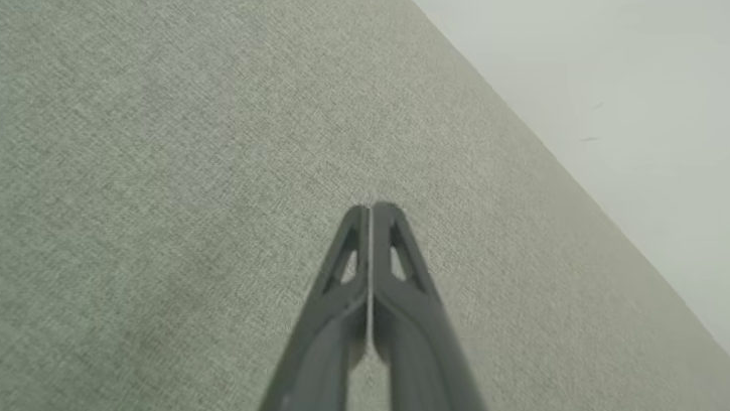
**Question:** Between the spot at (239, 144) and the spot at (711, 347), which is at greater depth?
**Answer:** spot at (711, 347)

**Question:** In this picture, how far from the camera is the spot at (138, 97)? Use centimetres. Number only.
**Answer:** 17.9

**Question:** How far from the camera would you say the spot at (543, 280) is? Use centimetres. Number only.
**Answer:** 30.2

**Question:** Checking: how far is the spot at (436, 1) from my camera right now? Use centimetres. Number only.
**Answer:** 60.2

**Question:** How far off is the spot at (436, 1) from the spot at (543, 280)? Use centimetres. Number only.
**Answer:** 42.4

